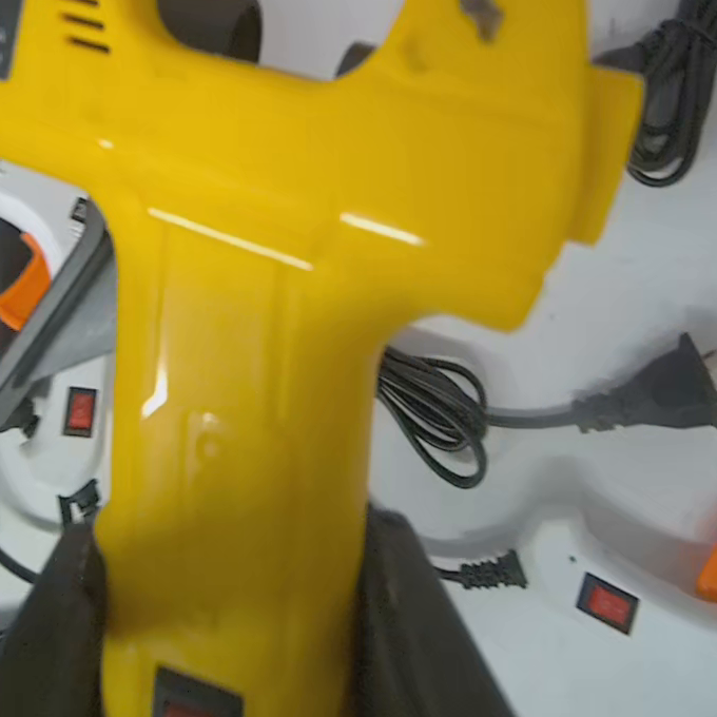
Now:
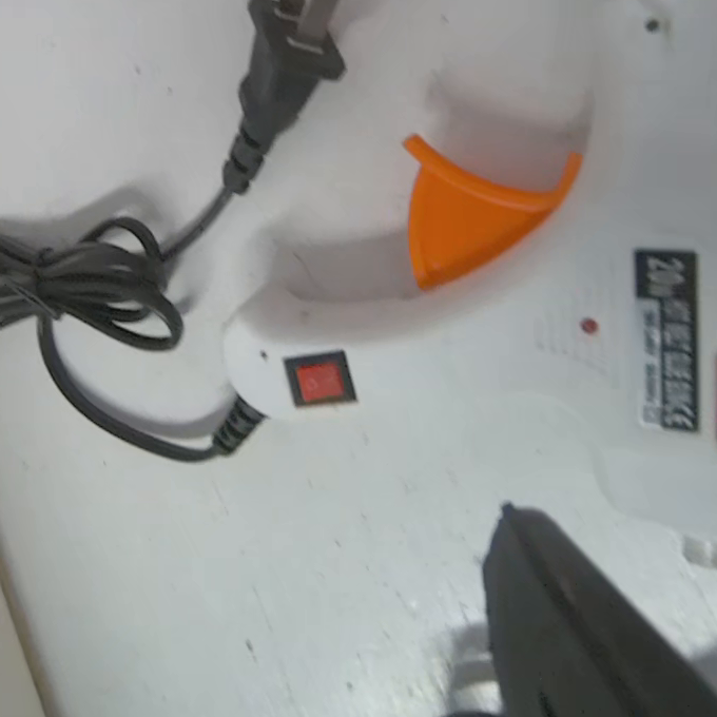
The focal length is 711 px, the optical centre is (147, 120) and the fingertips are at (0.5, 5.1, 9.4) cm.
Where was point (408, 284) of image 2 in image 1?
[686, 583]
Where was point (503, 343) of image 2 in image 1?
out of view
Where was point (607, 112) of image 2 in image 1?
out of view
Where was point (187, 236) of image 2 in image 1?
[513, 419]
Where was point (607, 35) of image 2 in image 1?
out of view
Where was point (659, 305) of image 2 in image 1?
out of view
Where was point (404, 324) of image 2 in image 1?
[695, 614]
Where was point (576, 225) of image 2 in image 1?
out of view
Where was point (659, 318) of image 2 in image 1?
out of view
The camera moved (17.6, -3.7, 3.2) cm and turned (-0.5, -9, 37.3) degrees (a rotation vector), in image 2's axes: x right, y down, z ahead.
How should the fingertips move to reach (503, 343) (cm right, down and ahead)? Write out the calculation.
Match in image 1: out of view, so can't triangulate
Depth ~ 14.1 cm
Right of the camera ~ 7.1 cm
Down from the camera ~ 4.1 cm
From the fingertips = (right, down, depth) - fingertips = (7.1, 4.1, 14.1) - (0.5, 5.1, 9.4) = (6.6, -1.0, 4.7) cm
Between the fingers? no
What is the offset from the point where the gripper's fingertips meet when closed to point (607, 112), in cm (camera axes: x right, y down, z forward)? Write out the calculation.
Match in image 1: out of view, so can't triangulate
Depth ~ 12.7 cm
Right of the camera = (x - centre x) * depth / focal length = (607 - 147) * 12.7 / 711 = 8.2 cm
Down from the camera = (y - centre y) * depth / focal length = (112 - 120) * 12.7 / 711 = -0.1 cm
From the fingertips = (right, down, depth) - fingertips = (8.2, -0.1, 12.7) - (0.5, 5.1, 9.4) = (7.7, -5.2, 3.3) cm
Between the fingers? no
